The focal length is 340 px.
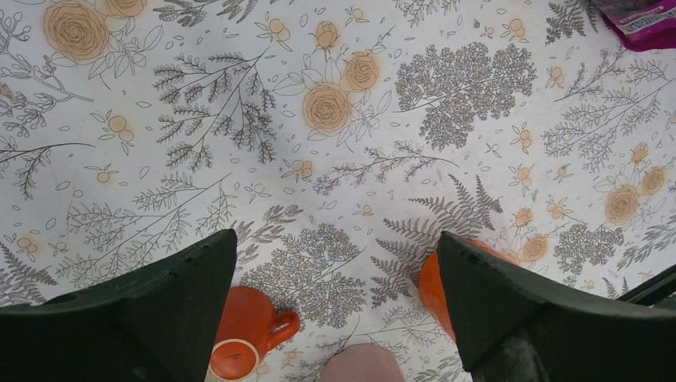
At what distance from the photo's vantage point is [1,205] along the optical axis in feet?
0.821

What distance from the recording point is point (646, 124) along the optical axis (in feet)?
1.112

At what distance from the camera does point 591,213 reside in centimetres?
35.2

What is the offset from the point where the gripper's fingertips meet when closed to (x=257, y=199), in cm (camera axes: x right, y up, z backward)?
(-6.6, 1.5, -13.5)

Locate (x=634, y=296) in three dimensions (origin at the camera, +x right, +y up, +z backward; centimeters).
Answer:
(34.1, -11.8, -39.2)

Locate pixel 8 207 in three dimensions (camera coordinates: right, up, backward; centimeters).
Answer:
(-24.5, -0.9, -25.1)

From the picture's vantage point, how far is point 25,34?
23.0 centimetres

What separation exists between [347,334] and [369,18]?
282 mm

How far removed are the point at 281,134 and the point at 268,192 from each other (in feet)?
0.164

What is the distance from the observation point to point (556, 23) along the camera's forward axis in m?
0.297

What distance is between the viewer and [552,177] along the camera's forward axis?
0.333 m

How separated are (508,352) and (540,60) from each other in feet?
0.991

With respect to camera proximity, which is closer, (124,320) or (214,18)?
(124,320)

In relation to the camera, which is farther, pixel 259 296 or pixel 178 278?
pixel 259 296

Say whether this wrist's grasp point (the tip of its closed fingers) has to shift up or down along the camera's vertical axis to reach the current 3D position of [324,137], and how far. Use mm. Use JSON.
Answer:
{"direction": "up", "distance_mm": 66}

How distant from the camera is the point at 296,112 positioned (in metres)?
0.274

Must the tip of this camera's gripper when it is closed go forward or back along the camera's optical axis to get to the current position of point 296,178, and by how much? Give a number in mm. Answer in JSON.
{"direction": "forward", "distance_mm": 137}

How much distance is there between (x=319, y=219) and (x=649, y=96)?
0.343m

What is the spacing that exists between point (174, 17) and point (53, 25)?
0.078m

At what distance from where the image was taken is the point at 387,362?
1.065 ft

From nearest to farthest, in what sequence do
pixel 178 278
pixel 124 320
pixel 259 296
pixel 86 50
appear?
pixel 124 320 → pixel 178 278 → pixel 86 50 → pixel 259 296

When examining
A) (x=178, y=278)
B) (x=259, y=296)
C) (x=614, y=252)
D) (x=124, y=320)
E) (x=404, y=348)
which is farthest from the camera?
(x=614, y=252)

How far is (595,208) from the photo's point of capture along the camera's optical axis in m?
0.351

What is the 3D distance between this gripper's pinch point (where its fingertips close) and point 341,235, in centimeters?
15.7

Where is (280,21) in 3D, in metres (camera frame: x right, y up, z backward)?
(-0.045, 0.130, -0.257)

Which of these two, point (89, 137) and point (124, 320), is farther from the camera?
point (89, 137)

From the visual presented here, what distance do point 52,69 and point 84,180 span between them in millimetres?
79
